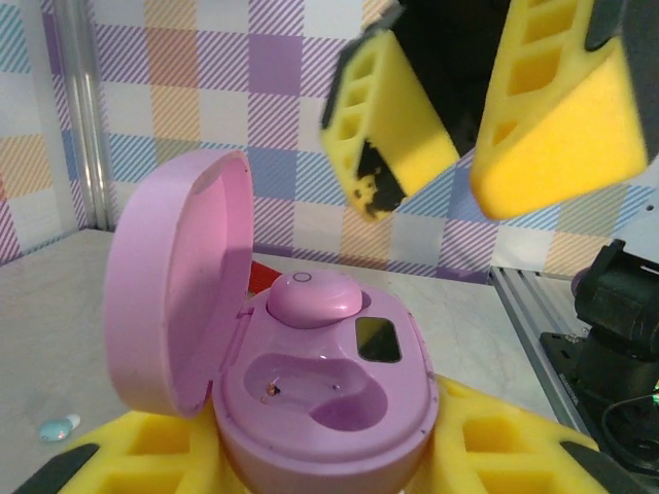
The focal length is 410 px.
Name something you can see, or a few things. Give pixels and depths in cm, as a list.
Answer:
- seated earbud (314, 296): 8.4 cm
- lid-up pink charging case (330, 412): 6.8 cm
- empty well (309, 383): 7.2 cm

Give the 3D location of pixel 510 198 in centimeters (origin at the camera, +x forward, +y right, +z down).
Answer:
(9.1, 4.2, -1.1)

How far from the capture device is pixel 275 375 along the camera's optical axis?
2.87 inches

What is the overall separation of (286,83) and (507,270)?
0.481 metres

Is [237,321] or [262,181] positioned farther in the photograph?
[262,181]

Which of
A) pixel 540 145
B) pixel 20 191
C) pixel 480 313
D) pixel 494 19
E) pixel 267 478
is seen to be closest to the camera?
pixel 267 478

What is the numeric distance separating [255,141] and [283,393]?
669 mm

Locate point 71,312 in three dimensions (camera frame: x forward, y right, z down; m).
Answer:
(0.474, -0.298, 0.076)

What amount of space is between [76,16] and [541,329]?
836mm

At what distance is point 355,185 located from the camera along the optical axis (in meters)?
0.121

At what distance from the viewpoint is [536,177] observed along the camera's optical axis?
88 mm

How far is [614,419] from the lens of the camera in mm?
363

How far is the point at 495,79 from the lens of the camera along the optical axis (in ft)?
0.313

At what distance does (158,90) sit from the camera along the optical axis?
690 millimetres

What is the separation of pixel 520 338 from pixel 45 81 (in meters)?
0.799

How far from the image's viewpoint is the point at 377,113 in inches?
4.99

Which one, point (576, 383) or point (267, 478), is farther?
point (576, 383)

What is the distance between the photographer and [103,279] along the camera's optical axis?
1.820 feet
